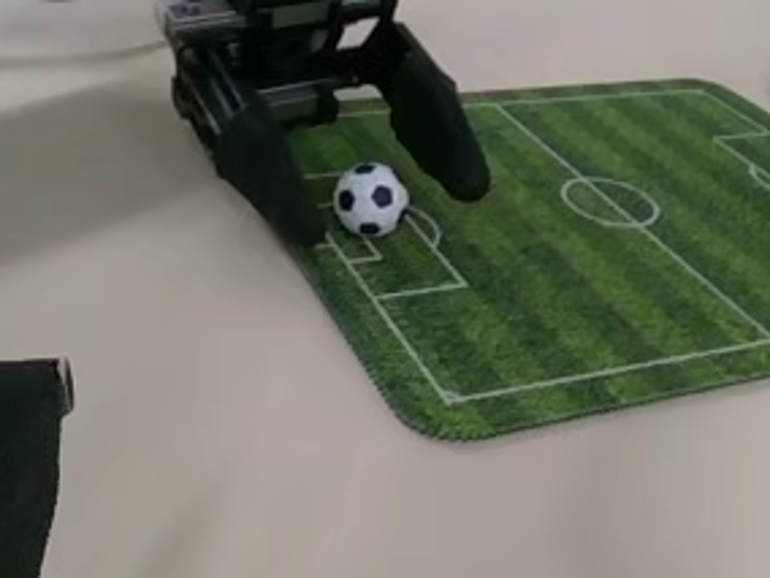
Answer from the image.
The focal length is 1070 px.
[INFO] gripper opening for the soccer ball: 22mm
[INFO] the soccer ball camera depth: 326mm
